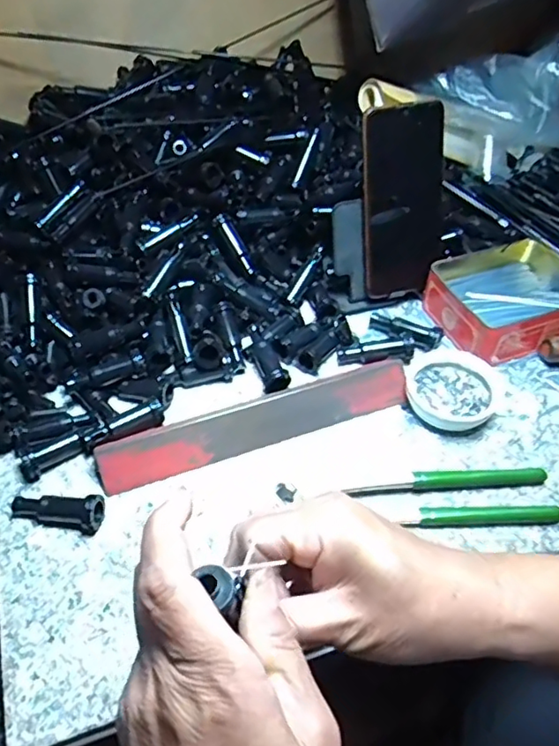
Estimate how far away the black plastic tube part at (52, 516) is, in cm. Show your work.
Opposite edges: (11, 515), (104, 515)
True span parallel to the image plane: about 6.7 cm
Apparent span = 104 - 11 = 93 px
Focal length: about 590 px
Distance from the camera = focal length * true span / apparent span = 590 * 6.7 / 93 = 42.5 cm
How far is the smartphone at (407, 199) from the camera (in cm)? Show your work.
Opposite edges: (403, 103), (402, 292)
True span parallel to the image plane: about 17.3 cm
Apparent span = sqrt((403 - 402)^2 + (292 - 103)^2) = 189 px
Distance from the camera = focal length * true span / apparent span = 590 * 17.3 / 189 = 54.0 cm
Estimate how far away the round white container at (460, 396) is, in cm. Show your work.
Opposite edges: (405, 391), (503, 391)
True span parallel to the image plane: about 8.1 cm
Apparent span = 503 - 405 = 98 px
Distance from the camera = focal length * true span / apparent span = 590 * 8.1 / 98 = 48.8 cm
